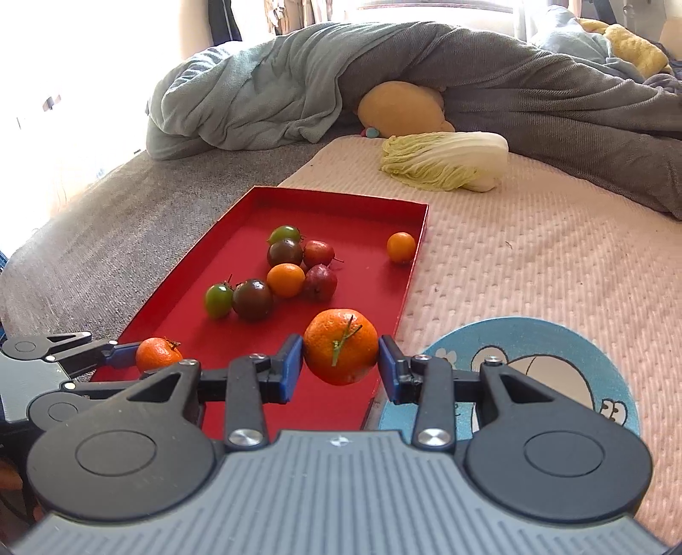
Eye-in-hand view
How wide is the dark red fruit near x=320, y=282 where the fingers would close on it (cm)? 3 cm, roughly.
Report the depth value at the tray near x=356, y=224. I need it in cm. It's 39 cm away.
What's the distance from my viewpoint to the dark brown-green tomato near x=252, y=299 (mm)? Its depth is about 283 mm.
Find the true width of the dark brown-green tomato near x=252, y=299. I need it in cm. 4 cm or so.
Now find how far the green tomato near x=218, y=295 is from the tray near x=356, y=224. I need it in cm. About 19 cm.
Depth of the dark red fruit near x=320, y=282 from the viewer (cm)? The depth is 29 cm.
